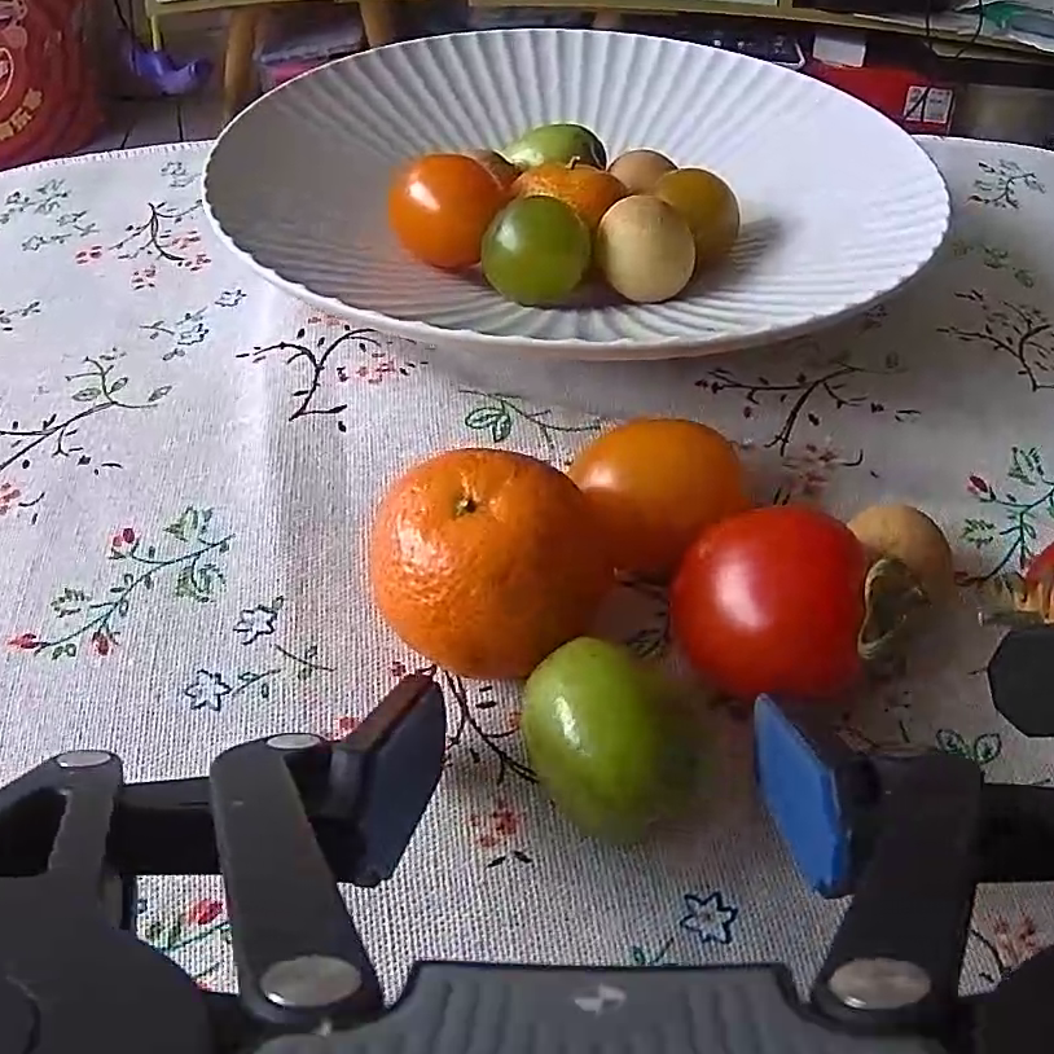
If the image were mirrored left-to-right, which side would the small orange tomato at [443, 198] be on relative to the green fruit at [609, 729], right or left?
Right
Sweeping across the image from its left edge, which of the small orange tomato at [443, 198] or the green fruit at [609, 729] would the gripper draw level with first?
The small orange tomato
